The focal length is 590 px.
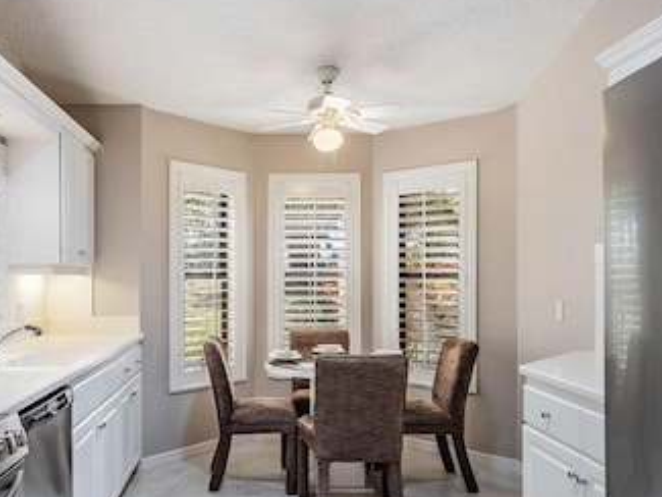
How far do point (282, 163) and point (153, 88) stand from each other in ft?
4.71

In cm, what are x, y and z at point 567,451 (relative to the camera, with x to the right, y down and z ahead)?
(84, 74, 223)

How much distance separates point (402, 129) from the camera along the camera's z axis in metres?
5.13

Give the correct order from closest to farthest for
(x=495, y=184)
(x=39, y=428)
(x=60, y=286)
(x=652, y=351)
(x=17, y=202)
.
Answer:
(x=652, y=351) → (x=39, y=428) → (x=17, y=202) → (x=60, y=286) → (x=495, y=184)

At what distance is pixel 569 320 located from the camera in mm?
3566

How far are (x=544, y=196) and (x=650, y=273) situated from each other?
8.43 ft

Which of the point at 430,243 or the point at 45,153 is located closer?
the point at 45,153

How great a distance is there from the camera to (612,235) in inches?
63.8

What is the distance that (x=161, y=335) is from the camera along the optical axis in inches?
168

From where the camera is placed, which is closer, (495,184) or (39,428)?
(39,428)

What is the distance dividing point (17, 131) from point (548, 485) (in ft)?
10.4

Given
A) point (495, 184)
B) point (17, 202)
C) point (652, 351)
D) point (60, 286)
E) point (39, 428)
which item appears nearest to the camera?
point (652, 351)

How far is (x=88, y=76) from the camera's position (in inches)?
149

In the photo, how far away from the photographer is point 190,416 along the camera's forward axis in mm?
4410

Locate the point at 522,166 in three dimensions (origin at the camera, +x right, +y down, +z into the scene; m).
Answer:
(1.25, -0.53, 4.29)

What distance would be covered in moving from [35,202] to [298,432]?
82.0 inches

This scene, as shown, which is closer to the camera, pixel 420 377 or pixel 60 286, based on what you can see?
pixel 60 286

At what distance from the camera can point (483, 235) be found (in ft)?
15.4

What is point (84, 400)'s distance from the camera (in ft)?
8.27

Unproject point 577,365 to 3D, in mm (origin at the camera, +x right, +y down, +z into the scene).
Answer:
(1017, 506, 2625)

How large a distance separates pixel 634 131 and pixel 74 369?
2122 mm

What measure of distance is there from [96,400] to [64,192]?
1.37 metres

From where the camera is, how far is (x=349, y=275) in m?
5.13
